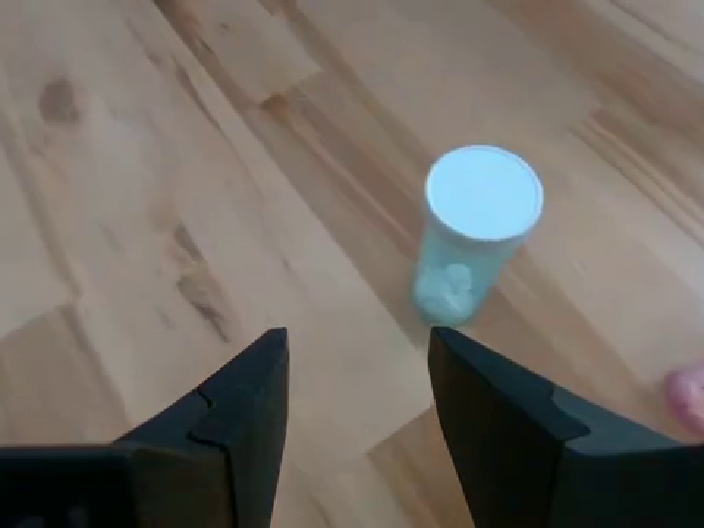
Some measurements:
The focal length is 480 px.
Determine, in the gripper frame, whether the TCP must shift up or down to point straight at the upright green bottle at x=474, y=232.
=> Up
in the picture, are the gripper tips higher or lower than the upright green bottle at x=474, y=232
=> Lower
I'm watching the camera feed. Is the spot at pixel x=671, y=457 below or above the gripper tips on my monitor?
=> Below
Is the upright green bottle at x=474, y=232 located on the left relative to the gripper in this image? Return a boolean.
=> False
